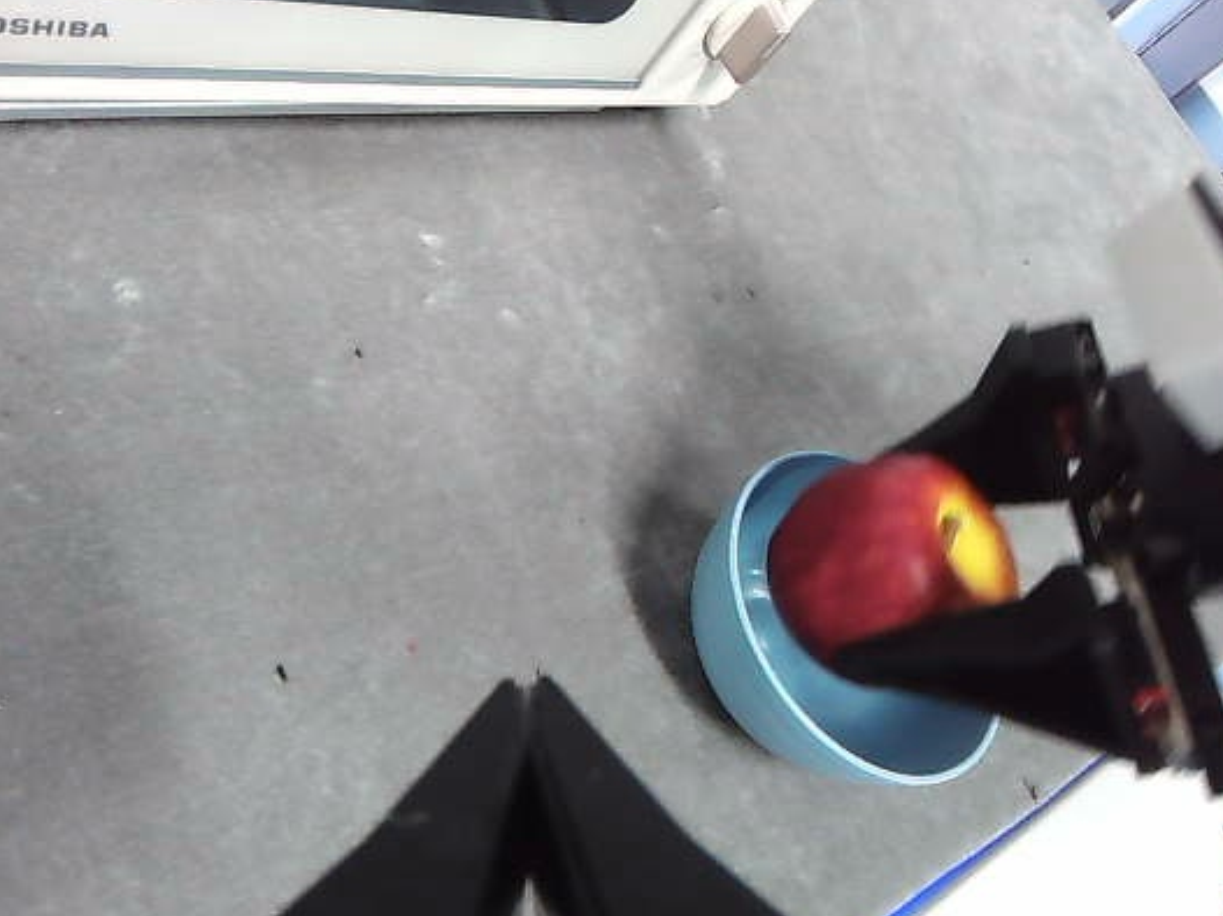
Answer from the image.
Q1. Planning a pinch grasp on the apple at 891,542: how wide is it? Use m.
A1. 0.074 m

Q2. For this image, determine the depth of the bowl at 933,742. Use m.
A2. 0.371 m

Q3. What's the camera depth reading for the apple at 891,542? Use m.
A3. 0.330 m

